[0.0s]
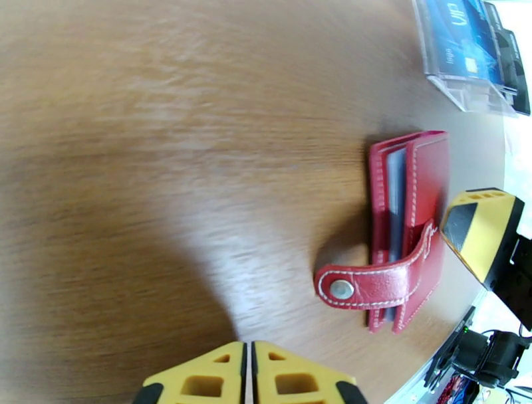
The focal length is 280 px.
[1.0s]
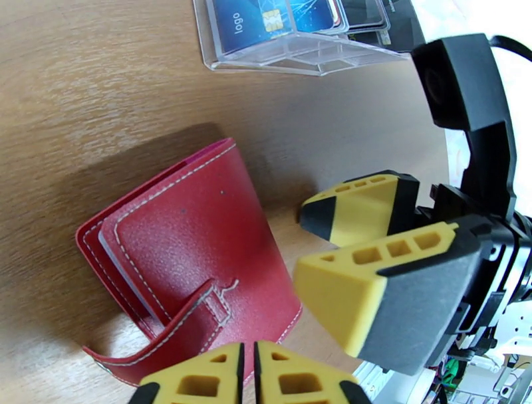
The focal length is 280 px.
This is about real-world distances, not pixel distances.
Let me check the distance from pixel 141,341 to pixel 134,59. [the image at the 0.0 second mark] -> 0.084 meters.
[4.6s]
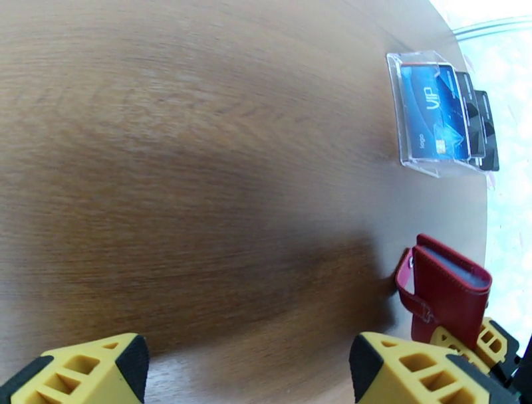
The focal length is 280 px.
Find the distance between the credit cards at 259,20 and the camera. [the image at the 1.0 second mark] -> 0.106 meters.
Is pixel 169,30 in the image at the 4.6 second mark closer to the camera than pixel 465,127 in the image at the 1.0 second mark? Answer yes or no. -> No.
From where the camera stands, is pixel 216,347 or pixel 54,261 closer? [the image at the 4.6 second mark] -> Pixel 54,261.
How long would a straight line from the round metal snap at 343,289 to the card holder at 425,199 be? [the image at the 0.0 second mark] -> 0.058 meters.
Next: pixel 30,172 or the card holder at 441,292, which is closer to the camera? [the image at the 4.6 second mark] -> Pixel 30,172.
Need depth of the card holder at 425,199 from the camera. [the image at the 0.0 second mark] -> 0.112 meters.
